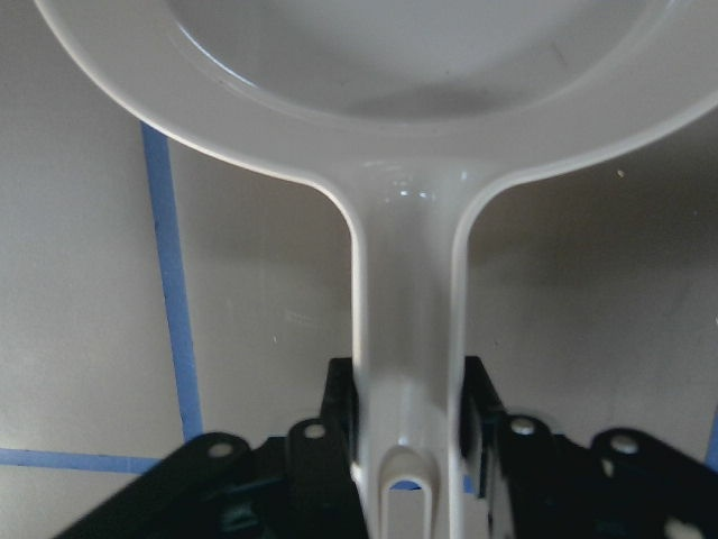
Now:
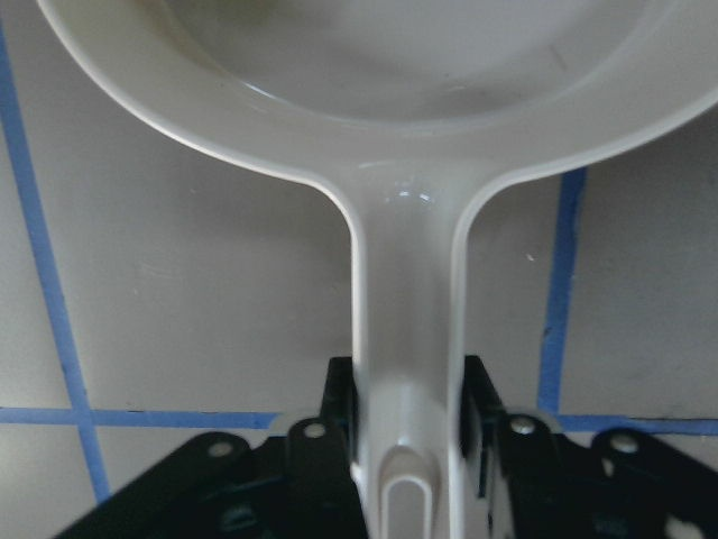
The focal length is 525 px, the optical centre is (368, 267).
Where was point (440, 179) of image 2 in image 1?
moved
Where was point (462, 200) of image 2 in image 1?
moved
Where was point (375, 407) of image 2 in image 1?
moved
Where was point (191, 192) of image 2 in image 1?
hidden
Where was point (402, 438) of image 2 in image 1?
moved
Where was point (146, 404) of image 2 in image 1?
hidden
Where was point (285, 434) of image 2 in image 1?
on the gripper
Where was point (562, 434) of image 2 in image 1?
on the gripper
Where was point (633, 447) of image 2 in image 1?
on the gripper
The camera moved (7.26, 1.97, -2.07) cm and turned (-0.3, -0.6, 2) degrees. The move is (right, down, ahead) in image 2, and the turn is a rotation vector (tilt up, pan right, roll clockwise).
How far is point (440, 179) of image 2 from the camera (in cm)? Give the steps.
Match in image 1: it moved, so can't triangulate
Depth by eye ~ 14.7 cm
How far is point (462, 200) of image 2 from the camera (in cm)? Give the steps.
Match in image 1: it moved, so can't triangulate
Depth by eye ~ 13.7 cm
